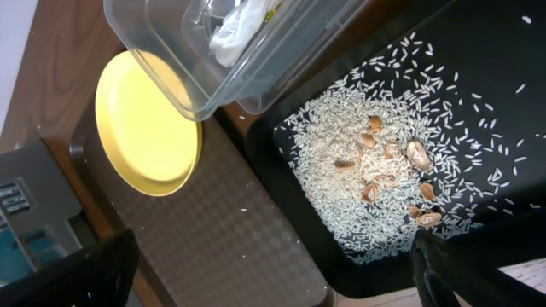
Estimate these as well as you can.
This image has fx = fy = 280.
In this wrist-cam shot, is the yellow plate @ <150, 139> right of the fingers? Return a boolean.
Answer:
false
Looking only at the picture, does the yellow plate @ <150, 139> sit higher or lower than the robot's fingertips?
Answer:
higher
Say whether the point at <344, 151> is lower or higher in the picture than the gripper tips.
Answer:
higher
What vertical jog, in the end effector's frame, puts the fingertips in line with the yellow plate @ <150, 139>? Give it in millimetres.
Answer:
68 down
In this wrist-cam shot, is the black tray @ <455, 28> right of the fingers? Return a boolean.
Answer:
true
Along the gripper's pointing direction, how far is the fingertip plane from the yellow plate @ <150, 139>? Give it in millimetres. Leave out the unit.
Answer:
274
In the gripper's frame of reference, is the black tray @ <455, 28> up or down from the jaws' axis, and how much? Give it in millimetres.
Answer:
70 up
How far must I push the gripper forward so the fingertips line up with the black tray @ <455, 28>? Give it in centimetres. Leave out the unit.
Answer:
14.8
